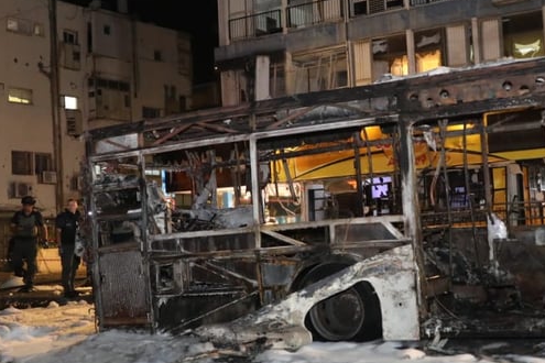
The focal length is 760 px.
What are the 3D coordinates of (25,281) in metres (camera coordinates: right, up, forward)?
(-6.38, -2.60, 20.54)

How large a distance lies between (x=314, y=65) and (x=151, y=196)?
16.9 meters

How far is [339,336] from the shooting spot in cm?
955

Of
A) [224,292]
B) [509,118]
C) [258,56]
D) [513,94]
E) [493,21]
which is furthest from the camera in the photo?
[258,56]

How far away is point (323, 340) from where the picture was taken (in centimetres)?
957

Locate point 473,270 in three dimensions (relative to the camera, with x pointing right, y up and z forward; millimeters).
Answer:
(3012, -1322, 11152)

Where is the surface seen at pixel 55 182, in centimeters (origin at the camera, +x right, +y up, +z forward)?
(-1156, -4, 4225)

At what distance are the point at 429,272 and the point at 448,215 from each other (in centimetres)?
86

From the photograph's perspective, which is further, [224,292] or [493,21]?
[493,21]

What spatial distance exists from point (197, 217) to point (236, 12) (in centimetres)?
1908

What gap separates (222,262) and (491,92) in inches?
171

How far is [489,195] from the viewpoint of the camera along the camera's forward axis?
418 inches

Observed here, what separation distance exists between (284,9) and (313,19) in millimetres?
1094

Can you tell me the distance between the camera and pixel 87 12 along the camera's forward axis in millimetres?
44881

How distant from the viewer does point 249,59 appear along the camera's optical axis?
28586mm

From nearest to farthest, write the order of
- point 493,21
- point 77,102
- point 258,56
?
point 493,21 < point 258,56 < point 77,102

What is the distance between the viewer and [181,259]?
36.1 ft

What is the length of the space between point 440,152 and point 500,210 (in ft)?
7.59

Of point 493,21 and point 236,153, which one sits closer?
point 236,153

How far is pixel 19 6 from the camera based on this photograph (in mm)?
41835

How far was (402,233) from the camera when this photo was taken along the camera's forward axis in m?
9.33

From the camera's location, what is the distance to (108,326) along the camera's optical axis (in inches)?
458

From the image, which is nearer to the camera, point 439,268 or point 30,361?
point 30,361
